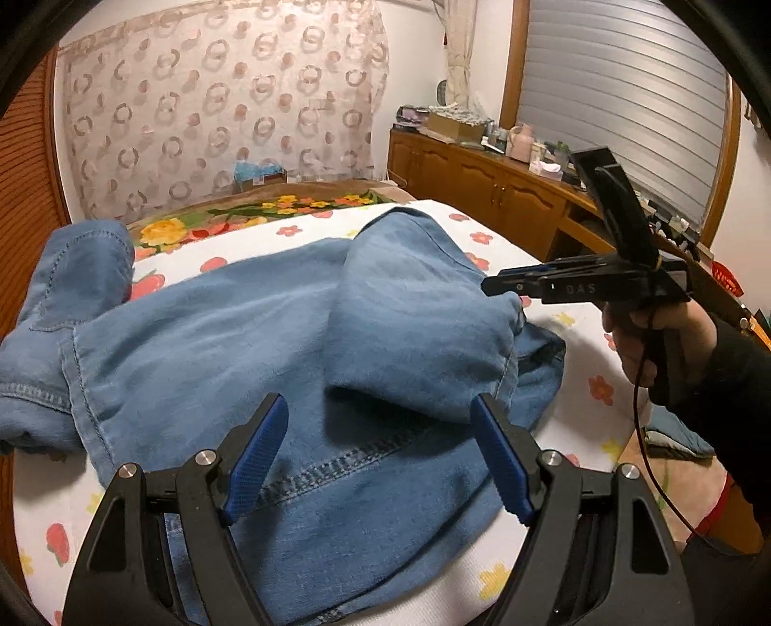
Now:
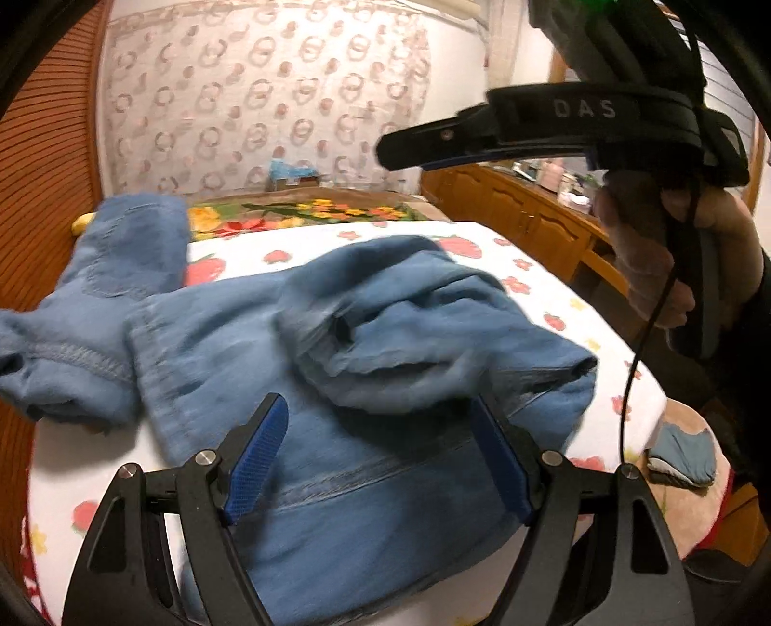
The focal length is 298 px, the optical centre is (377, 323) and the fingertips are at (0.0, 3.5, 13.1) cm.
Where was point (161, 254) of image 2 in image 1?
[95, 282]
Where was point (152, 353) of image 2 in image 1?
[79, 382]
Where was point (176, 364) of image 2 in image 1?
[95, 391]
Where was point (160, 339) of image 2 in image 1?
[83, 369]
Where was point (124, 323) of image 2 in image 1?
[59, 356]
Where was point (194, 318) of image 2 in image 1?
[110, 344]
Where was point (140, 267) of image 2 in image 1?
[79, 298]
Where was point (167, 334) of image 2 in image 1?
[89, 363]
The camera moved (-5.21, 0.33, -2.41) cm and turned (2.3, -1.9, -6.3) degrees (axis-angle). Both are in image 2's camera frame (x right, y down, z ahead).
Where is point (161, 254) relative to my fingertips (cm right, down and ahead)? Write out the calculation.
In image 1: (95, 282)
Lens distortion: too large to triangulate
Depth by eye ≈ 21.7 cm
Right of the camera ≈ -20.0 cm
Down from the camera ≈ -6.4 cm
From the fingertips = (right, down, depth) − fingertips = (-20.0, -6.4, 21.7) − (0.0, 3.5, 13.1) = (-20.0, -9.9, 8.6) cm
Between the fingers? no
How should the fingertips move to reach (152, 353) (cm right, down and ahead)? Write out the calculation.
In image 1: (79, 382)
Lens distortion: too large to triangulate
Depth by eye ≈ 14.0 cm
Right of the camera ≈ -13.5 cm
Down from the camera ≈ 1.8 cm
From the fingertips = (right, down, depth) − fingertips = (-13.5, 1.8, 14.0) − (0.0, 3.5, 13.1) = (-13.5, -1.7, 0.9) cm
Between the fingers? no
